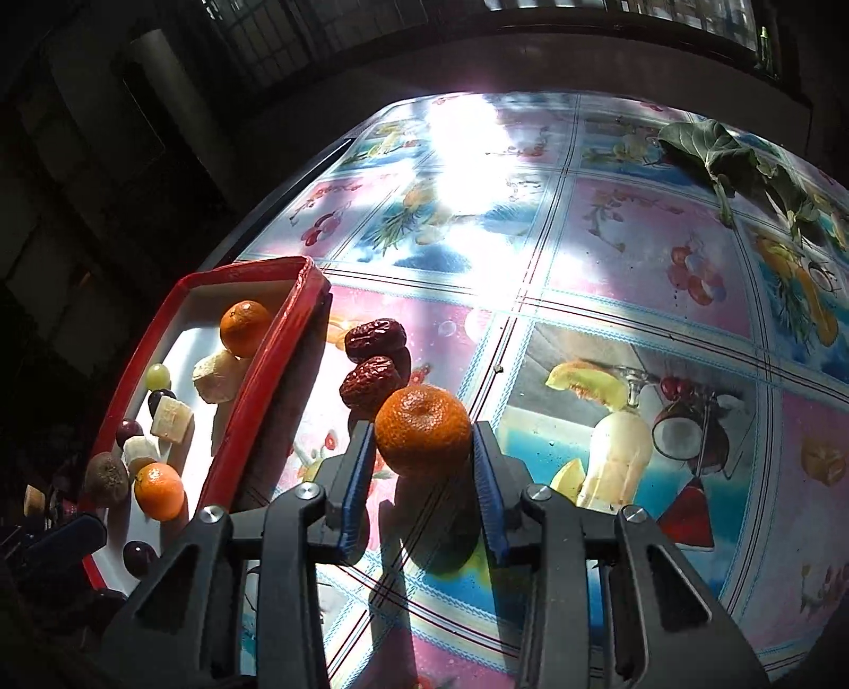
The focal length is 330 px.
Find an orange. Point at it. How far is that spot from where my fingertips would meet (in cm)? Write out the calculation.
Where the fingertips would meet: at (423, 439), depth ≈ 12.9 cm
Orange: at (423, 426), depth ≈ 11.0 cm
Forward = object depth − fingertip depth = 11.0 − 12.9 = -1.9 cm
Right of the fingertips ≈ 0.0 cm
Down from the fingertips ≈ -1.0 cm
Total distance = √(forward² + right² + down²) = √((-1.9)² + 0.0² + (-1.0)²) = 2.1 cm
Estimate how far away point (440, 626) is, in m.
0.09
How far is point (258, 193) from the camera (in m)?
1.59
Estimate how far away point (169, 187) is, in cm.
112.4
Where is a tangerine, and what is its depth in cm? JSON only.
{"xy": [245, 321], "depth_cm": 18.0}
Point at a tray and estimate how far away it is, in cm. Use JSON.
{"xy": [181, 336], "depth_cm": 25.7}
